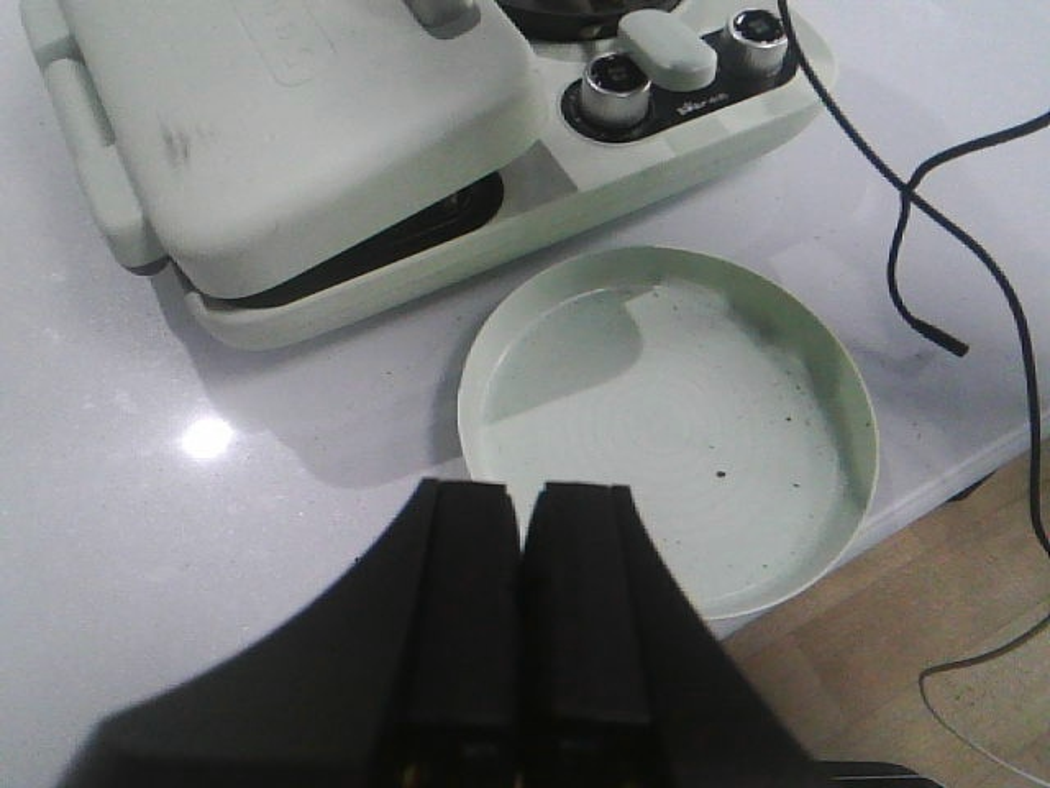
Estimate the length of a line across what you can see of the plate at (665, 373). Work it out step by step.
Real size ≈ 18.4 cm
Opposite edges: (488, 321), (863, 513)
Size in pixels = √((863 − 488)² + (513 − 321)²) = 421 px
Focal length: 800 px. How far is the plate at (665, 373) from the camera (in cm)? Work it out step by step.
Depth = focal length × real size / size in pixels = 800 × 18.4 / 421 = 35.0 cm
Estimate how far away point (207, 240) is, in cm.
29.7
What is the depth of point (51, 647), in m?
0.315
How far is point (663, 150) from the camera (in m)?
0.387
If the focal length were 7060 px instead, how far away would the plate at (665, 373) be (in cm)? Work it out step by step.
Depth = focal length × real size / size in pixels = 7060 × 18.4 / 421 = 308.6 cm
